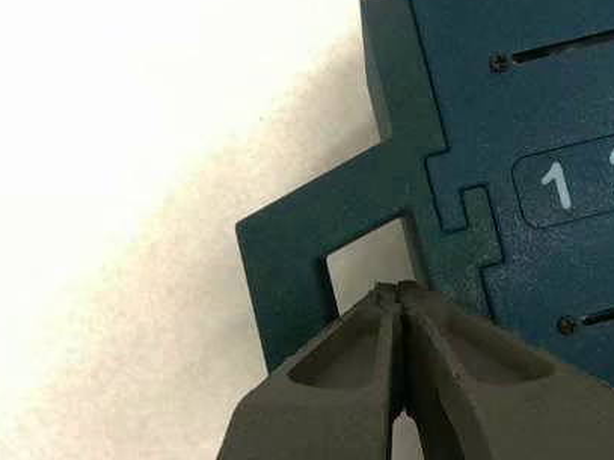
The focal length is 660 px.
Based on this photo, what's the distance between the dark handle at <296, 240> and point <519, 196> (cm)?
~4.7 cm
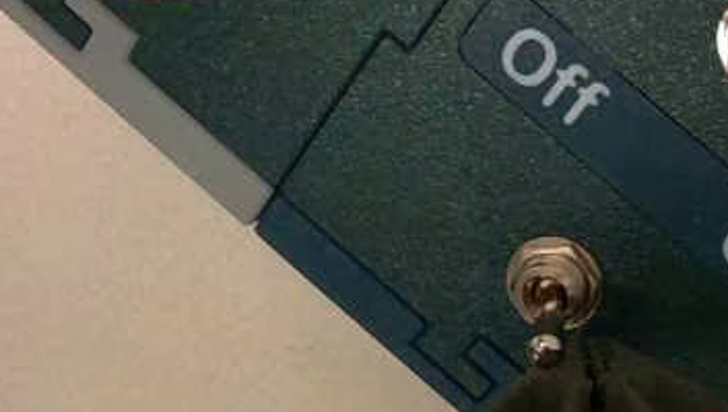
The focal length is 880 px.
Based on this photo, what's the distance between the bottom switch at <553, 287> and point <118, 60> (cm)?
~9.2 cm
